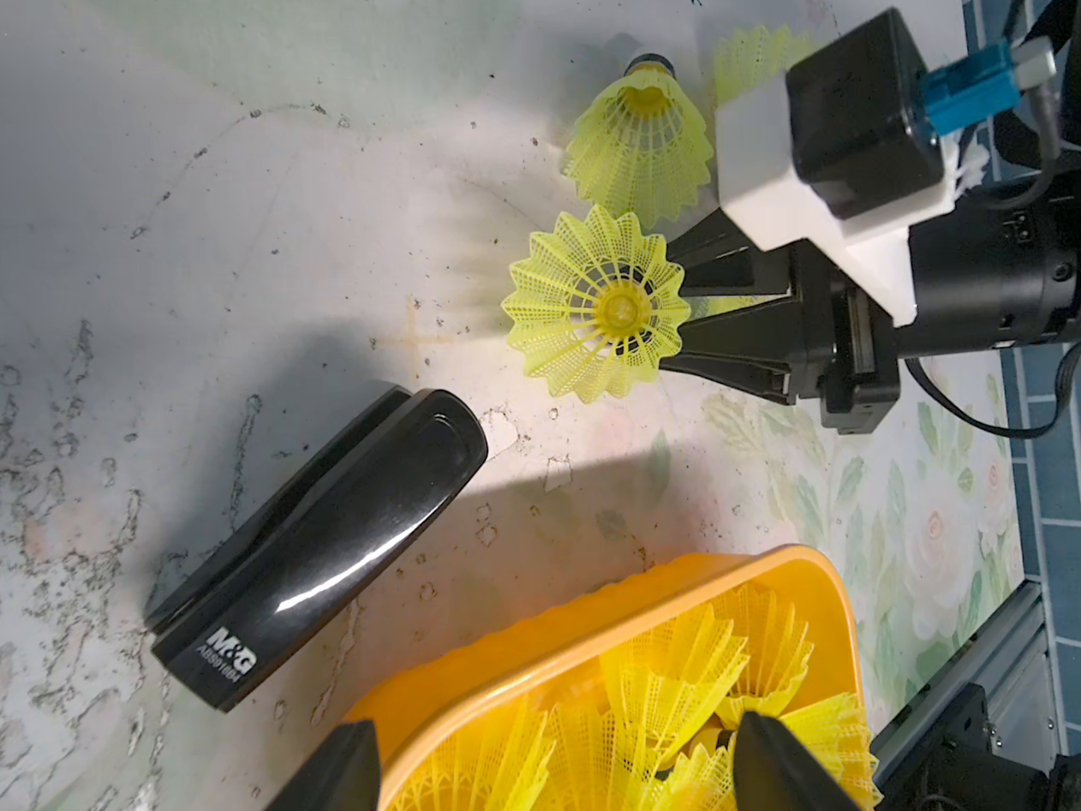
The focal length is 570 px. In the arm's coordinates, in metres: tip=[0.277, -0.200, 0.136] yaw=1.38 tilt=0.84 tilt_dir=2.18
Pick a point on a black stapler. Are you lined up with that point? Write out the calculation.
Black stapler: at (322, 538)
Where the gripper would land, going straight down: (328, 589)
Gap right in the image: about -0.013 m
Gap up in the image: about 0.021 m
Image right, in the arm's axes = (cos(yaw), sin(yaw)) = (cos(1.38), sin(1.38)) = (0.190, 0.982)
Image up, in the arm's axes = (-sin(yaw), cos(yaw)) = (-0.982, 0.190)
Move = gap right * image right + gap up * image up = -0.013 * (0.190, 0.982) + 0.021 * (-0.982, 0.190) = (-0.023, -0.009) m
Target = tip + move = (0.277, -0.200) + (-0.023, -0.009) = (0.254, -0.209) m
Distance to move = sqrt((-0.023)^2 + (-0.009)^2) = 0.025 m
Lined up (within 0.02 m)? 0.025 >= 0.02, so no
